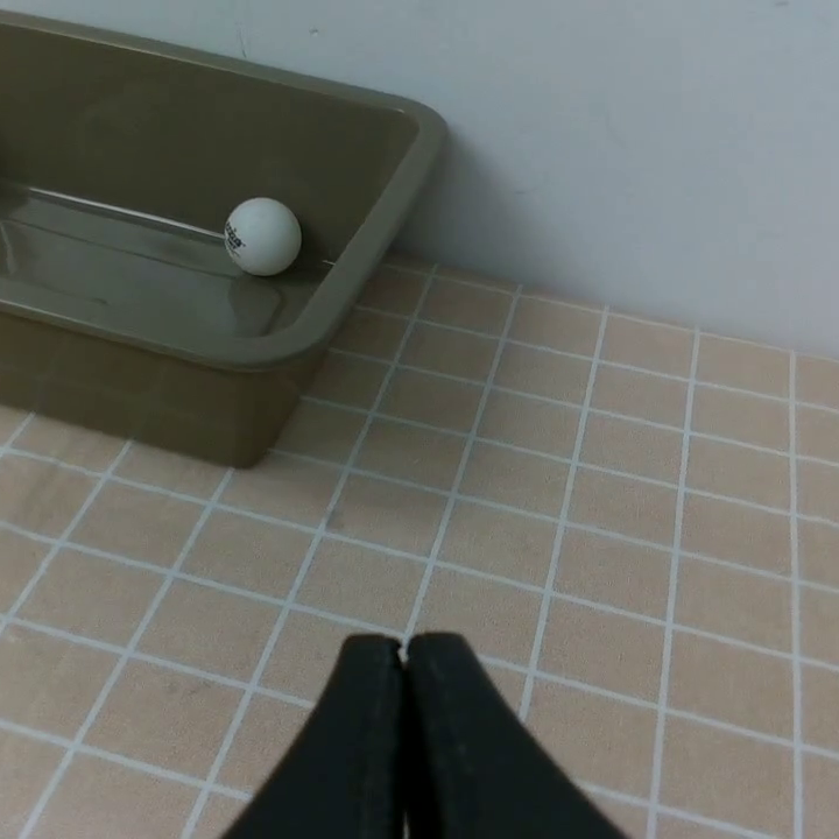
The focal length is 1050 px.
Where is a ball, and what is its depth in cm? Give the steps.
Position in the image: (260, 234)
Edges: (235, 208), (290, 264)
Apparent size = √((290 - 235)² + (264 - 208)²) = 78 px
Physical size ≈ 4.0 cm
Depth = focal length · physical size / apparent size = 1050 · 4.0 / 78 = 53.8 cm
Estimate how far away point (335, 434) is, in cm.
48.0
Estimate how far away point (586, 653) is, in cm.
40.0
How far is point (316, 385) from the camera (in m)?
0.504
